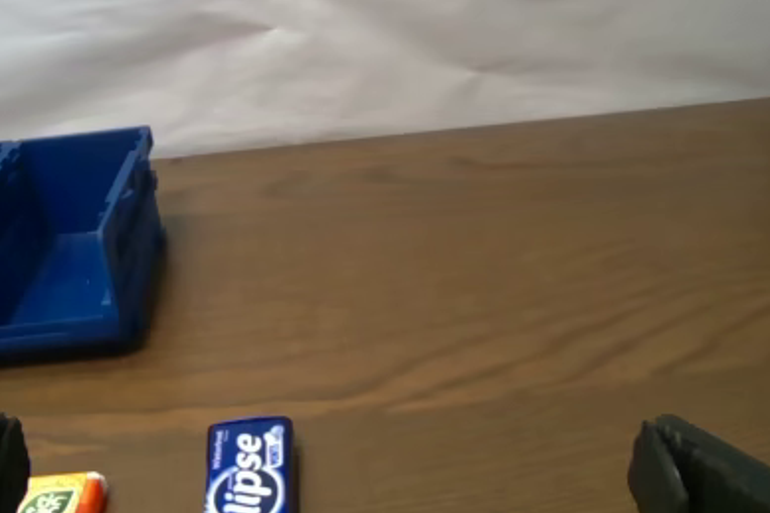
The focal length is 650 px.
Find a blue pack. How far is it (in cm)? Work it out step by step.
Position in the image: (250, 488)
Endpoints: (206, 491), (293, 491)
Span in the image = 293 − 206 = 87 px
Physical span ≈ 3.5 cm
Depth = focal length × physical span ÷ span in the image = 650 × 3.5 ÷ 87 = 26.1 cm
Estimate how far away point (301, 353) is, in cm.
37.3
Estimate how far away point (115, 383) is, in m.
0.36
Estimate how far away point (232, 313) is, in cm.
40.9
